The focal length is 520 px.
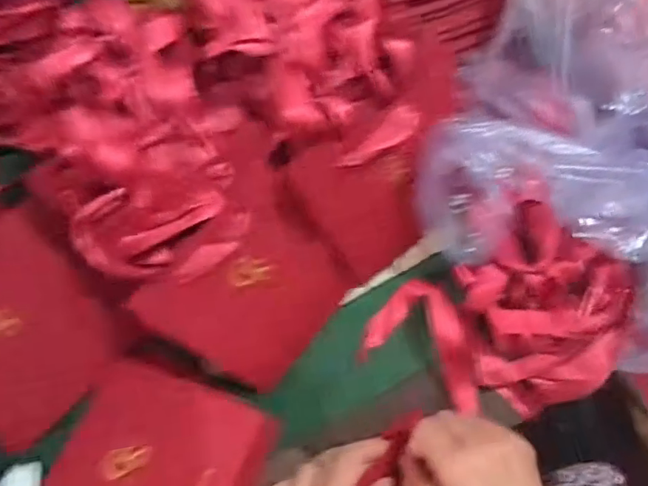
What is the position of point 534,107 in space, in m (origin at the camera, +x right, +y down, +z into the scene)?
(0.165, -0.105, 0.392)

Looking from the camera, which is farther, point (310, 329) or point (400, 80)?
point (310, 329)

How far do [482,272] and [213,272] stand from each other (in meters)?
0.205

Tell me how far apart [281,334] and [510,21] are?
0.317 m

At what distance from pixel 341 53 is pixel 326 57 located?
0.035 feet

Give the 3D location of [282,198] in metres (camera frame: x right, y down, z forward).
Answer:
(-0.028, -0.032, 0.406)

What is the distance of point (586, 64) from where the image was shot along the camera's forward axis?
1.218 ft

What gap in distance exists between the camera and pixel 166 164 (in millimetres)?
385

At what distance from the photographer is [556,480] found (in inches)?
17.72

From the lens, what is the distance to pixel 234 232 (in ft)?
1.327

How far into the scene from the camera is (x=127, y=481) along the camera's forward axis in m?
0.419

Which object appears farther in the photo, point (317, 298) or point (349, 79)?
point (317, 298)

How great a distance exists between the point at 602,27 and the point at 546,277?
0.620 feet

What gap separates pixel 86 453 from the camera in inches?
16.85

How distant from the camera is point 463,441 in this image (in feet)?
1.113

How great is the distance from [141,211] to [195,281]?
60 millimetres

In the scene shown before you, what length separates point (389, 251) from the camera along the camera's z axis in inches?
16.96

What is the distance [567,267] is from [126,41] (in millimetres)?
375

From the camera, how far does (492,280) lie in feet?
1.307

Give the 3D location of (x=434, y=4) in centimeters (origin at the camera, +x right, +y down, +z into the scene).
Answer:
(10.0, -21.0, 46.6)

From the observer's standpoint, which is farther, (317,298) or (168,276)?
(317,298)
